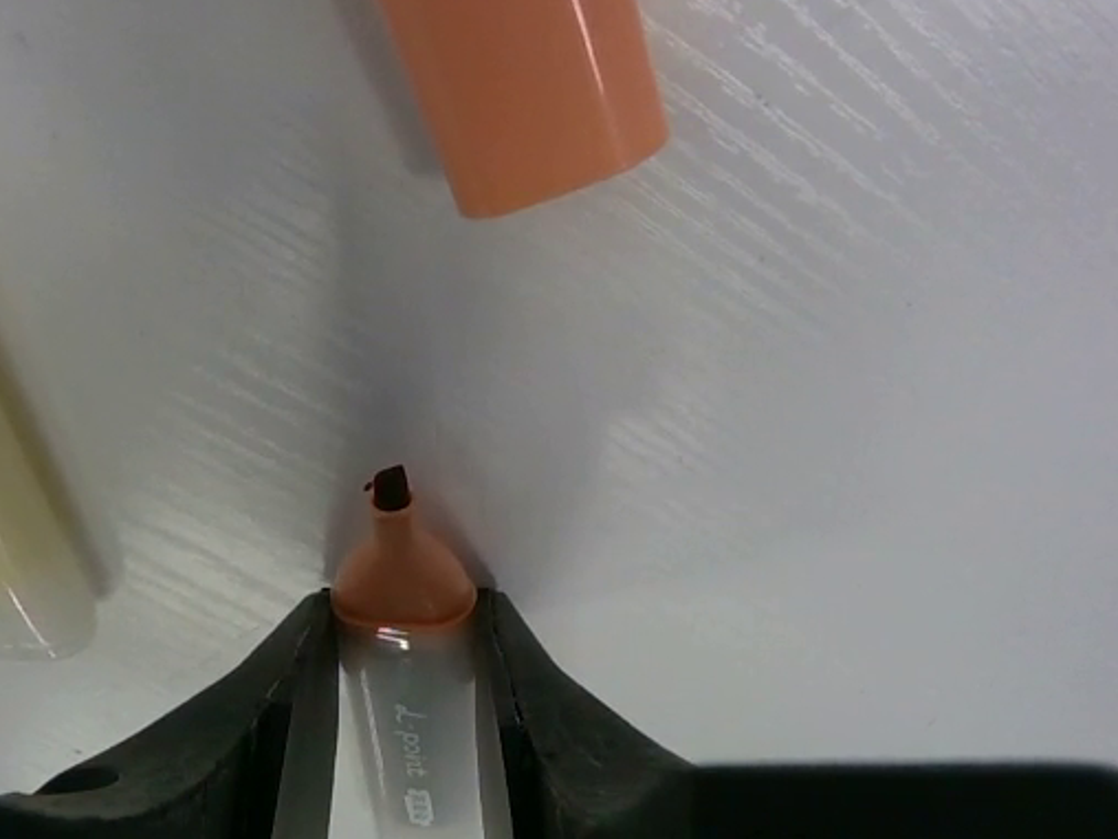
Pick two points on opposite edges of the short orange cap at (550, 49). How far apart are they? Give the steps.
Physical span ≈ 2.3 cm
Opposite edges: (417, 94), (639, 20)
Apparent span = √((639 - 417)² + (94 - 20)²) = 234 px
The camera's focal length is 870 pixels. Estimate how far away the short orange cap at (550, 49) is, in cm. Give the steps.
Distance from the camera = focal length · physical span / apparent span = 870 · 2.3 / 234 = 8.6 cm
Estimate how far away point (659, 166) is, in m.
0.104
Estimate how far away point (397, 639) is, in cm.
14.1
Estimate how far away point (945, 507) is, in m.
0.132
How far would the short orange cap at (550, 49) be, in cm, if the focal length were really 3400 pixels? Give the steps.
Distance from the camera = focal length · physical span / apparent span = 3400 · 2.3 / 234 = 33.4 cm
